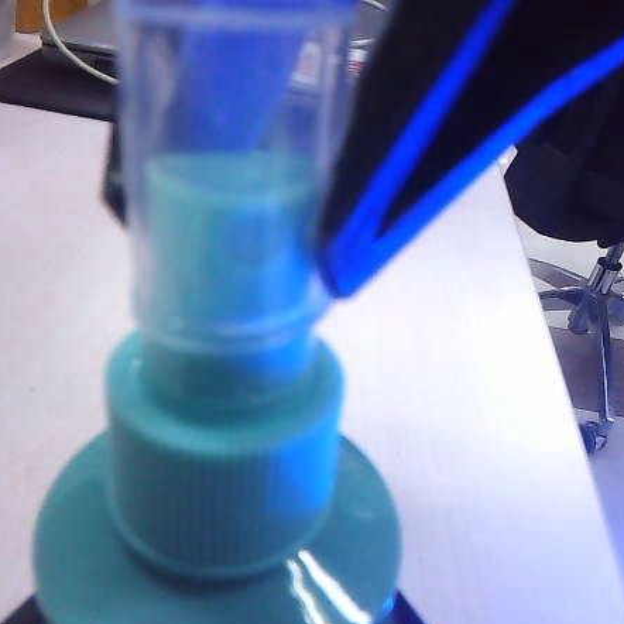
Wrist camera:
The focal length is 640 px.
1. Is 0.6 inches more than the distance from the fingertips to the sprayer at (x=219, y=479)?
no
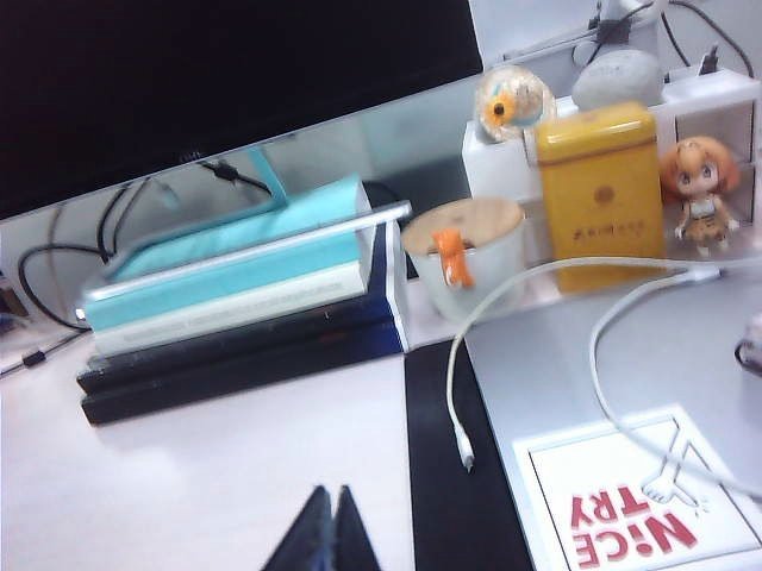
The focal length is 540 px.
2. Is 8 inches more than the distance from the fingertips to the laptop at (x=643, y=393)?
no
